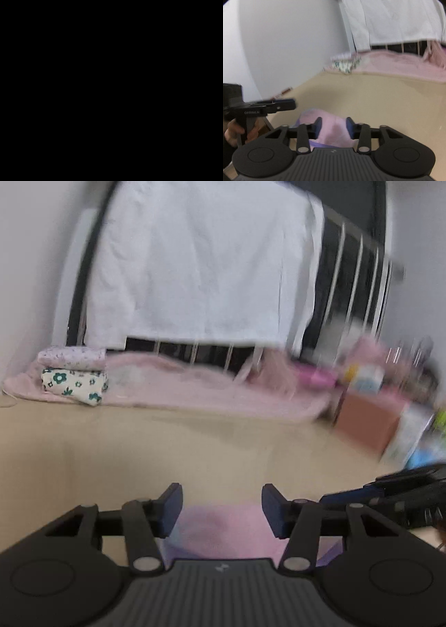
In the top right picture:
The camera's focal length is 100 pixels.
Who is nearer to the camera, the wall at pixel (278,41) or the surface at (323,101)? the surface at (323,101)
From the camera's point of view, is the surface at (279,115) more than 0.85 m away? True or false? false
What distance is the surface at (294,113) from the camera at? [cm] 36.3 cm
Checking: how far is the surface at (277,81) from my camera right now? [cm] 52.6 cm
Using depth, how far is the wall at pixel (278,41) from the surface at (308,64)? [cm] 25.7 cm
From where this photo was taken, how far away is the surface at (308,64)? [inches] 26.2 in
